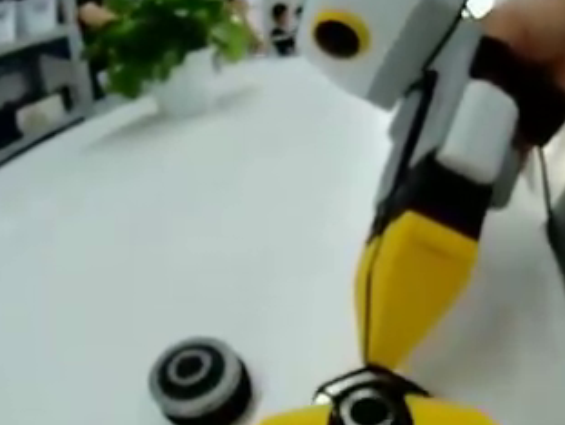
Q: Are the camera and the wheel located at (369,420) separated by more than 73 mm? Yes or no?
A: Yes
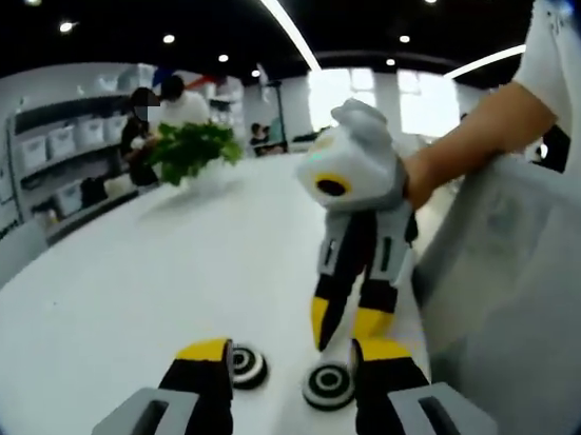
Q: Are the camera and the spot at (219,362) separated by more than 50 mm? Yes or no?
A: Yes
